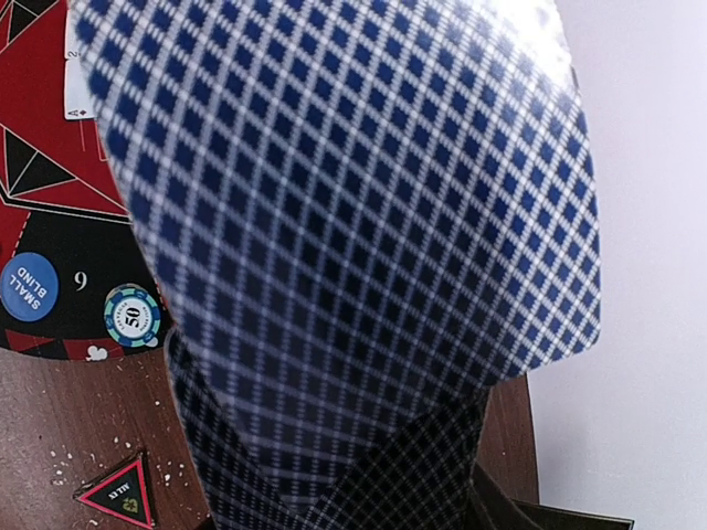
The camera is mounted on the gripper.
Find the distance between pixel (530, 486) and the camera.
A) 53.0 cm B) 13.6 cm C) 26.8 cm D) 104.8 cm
A)
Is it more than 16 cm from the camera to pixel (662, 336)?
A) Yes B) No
A)
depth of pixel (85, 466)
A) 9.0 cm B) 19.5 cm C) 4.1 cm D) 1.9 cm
B)
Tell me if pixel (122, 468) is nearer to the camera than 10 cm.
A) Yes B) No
B)
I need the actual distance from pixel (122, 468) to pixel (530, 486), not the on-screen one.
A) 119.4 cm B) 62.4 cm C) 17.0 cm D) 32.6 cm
B)
